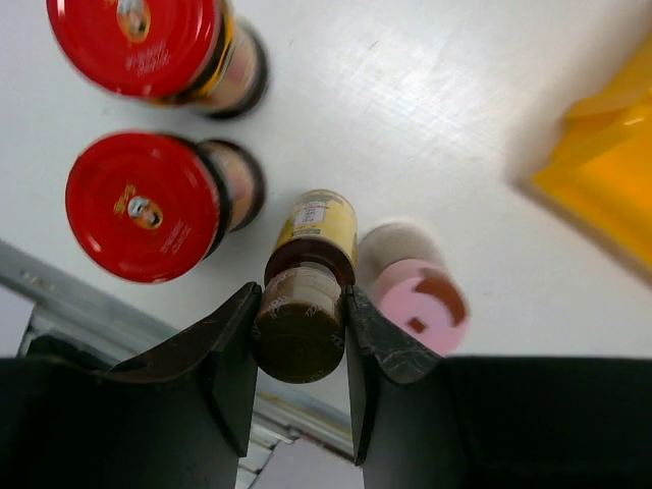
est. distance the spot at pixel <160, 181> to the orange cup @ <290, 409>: not found
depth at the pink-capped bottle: 19.9 centimeters
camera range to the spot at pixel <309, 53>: 27.4 centimeters
